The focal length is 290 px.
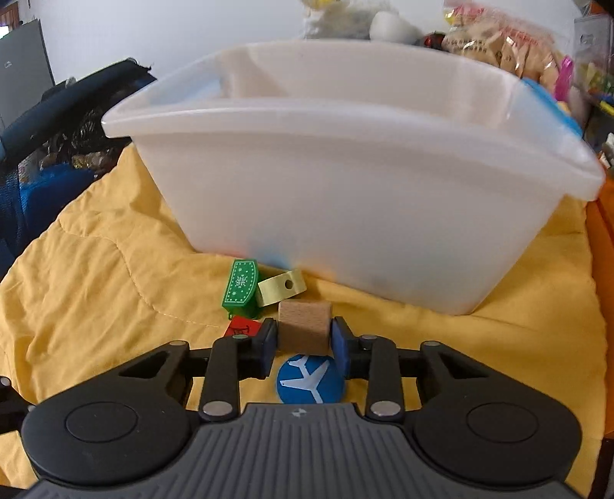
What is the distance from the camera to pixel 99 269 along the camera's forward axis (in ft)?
0.691

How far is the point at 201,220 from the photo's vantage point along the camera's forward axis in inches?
7.29

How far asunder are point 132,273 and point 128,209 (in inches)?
2.93

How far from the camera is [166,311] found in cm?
18.6

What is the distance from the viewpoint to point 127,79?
1.528 feet

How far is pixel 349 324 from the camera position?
172 millimetres

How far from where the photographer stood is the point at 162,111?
10.4 centimetres

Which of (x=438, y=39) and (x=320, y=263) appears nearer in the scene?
(x=320, y=263)

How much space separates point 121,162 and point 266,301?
0.326 metres

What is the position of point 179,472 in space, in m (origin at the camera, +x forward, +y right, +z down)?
(0.036, -0.022, 0.038)

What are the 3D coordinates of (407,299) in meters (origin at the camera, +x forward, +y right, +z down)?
(0.176, 0.067, 0.027)

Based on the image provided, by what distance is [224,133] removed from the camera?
0.373 feet

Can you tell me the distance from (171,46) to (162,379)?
1.061 metres

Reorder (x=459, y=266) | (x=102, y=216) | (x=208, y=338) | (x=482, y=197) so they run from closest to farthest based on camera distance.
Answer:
1. (x=482, y=197)
2. (x=459, y=266)
3. (x=208, y=338)
4. (x=102, y=216)

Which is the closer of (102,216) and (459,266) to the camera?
(459,266)

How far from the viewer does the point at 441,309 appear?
0.172m

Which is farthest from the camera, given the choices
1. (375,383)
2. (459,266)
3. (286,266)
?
(286,266)

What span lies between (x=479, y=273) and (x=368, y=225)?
0.069 m

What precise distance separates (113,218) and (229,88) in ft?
0.562

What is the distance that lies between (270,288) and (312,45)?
20.6 cm

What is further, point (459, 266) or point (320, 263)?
point (320, 263)

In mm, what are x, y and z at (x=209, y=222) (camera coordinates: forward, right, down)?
(183, -63, -24)

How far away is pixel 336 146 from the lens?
0.339 feet
